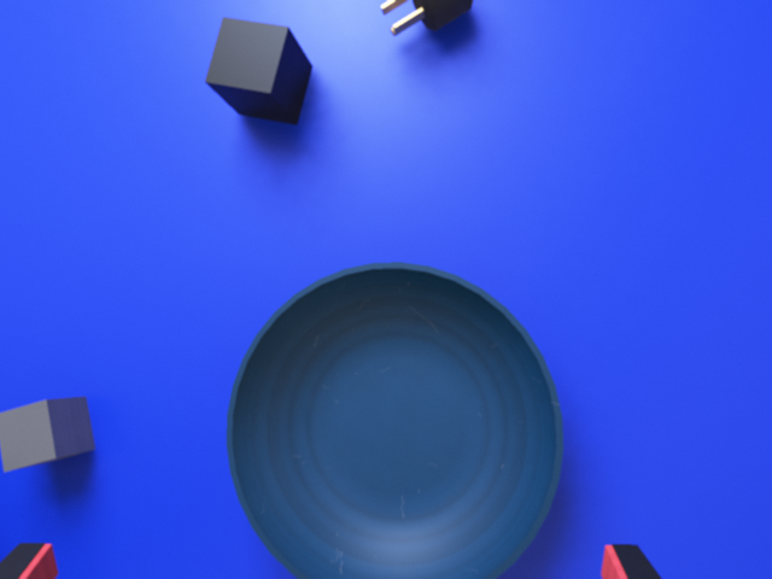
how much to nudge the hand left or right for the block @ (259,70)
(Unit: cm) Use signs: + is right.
-5.5

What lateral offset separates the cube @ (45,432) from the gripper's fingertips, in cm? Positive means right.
-16.3

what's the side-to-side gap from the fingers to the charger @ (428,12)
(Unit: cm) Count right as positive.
+2.8

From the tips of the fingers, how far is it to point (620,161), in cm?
25.4

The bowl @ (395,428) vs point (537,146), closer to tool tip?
bowl @ (395,428)

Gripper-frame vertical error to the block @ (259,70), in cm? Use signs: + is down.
-8.0

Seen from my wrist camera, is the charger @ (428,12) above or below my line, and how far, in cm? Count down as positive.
-10.8

